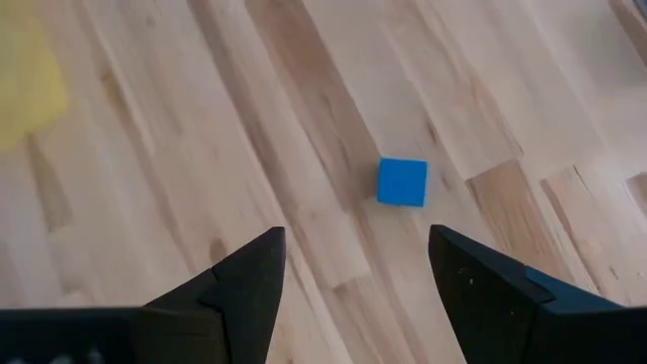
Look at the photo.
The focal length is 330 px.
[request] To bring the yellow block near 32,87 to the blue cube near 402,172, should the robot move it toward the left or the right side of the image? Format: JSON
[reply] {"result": "right"}
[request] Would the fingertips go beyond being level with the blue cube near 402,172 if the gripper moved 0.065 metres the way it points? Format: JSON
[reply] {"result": false}
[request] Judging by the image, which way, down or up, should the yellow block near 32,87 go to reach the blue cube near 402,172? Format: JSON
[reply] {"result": "down"}
